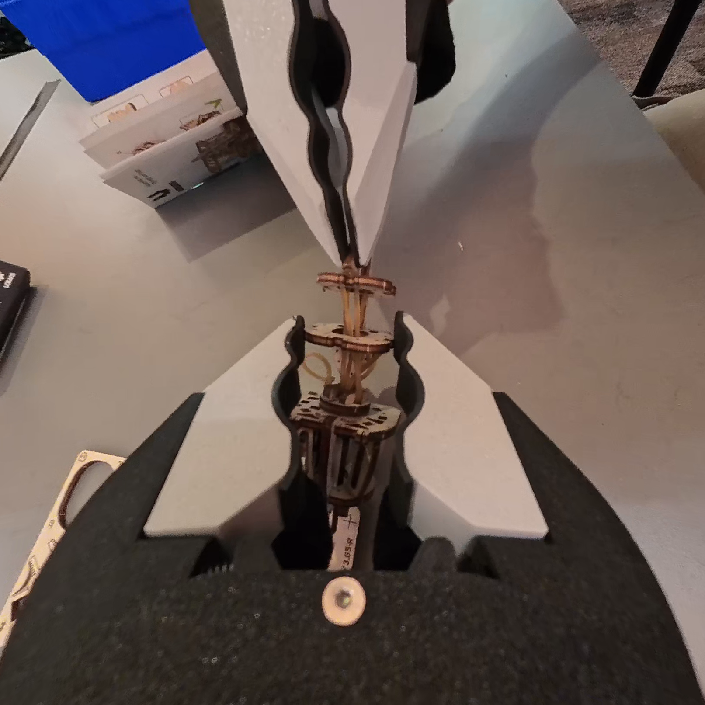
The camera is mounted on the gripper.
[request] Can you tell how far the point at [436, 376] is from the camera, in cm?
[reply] Around 10.1 cm.
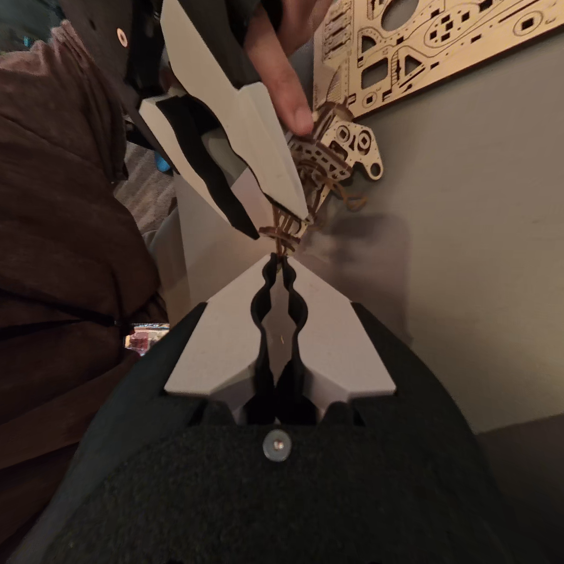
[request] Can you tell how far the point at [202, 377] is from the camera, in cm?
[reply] Around 6.7 cm.
